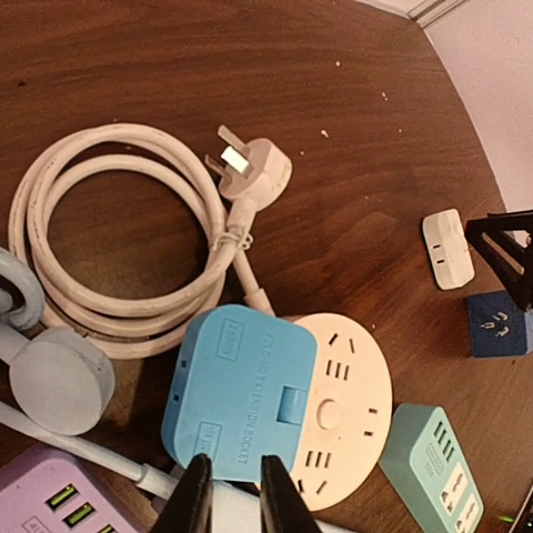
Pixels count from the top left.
Imagine showing someone this image flipped left-to-right; which object would they see farther left, the blue adapter or the round socket? the round socket
Which is horizontally closer to the right edge of the image, the blue adapter or the round socket? the round socket
